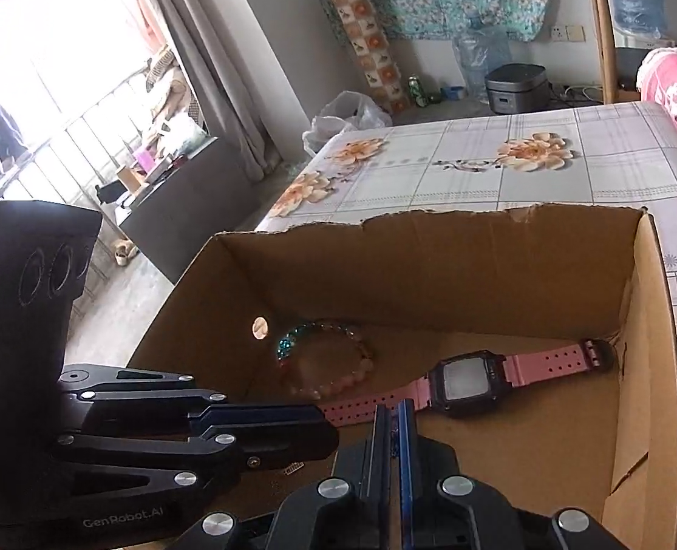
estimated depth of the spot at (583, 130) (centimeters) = 39.3
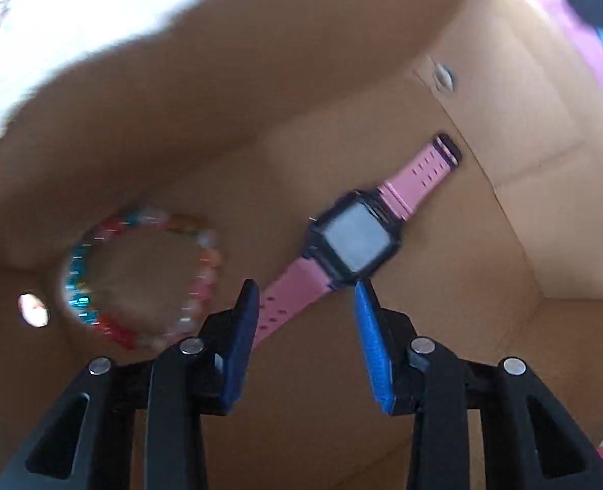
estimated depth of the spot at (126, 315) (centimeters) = 15.0
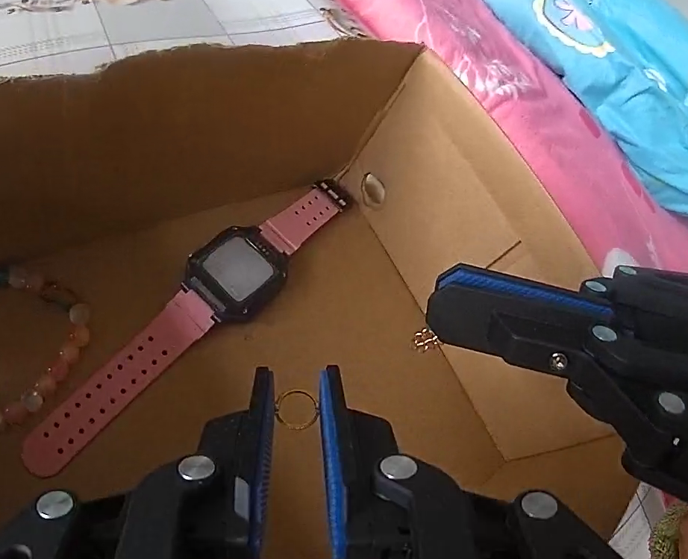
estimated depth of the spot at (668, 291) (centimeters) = 12.5
